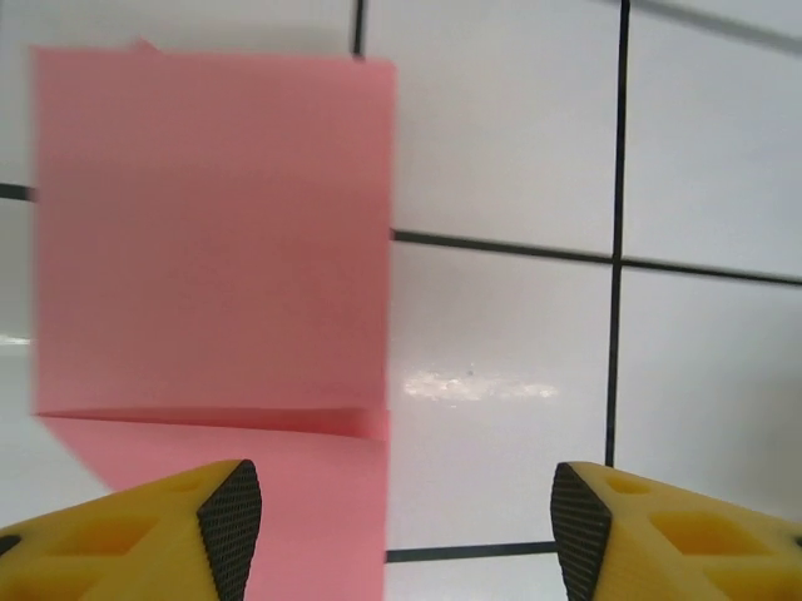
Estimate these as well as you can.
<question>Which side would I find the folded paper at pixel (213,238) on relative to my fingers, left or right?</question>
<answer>Left, judging by the image.</answer>
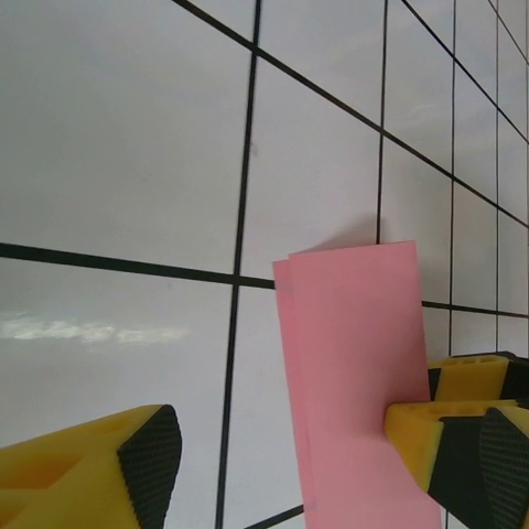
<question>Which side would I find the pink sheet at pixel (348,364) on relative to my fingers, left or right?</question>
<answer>Right, judging by the image.</answer>
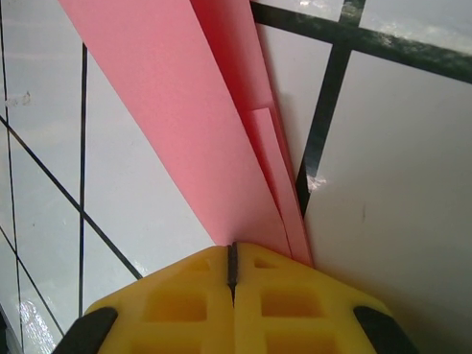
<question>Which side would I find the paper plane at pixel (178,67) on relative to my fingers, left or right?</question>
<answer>Left, judging by the image.</answer>
